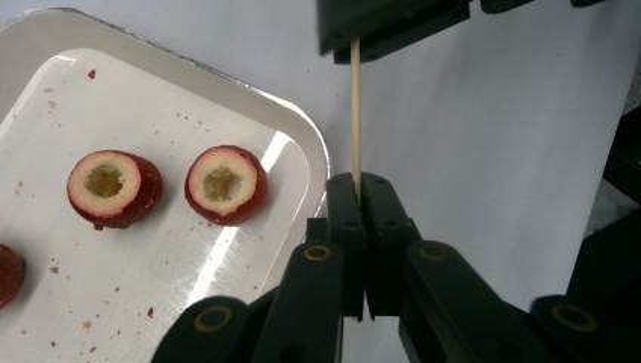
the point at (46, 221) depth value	13.6cm
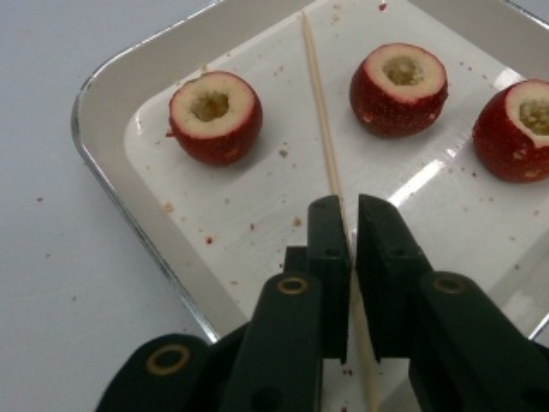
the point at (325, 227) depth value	8.3cm
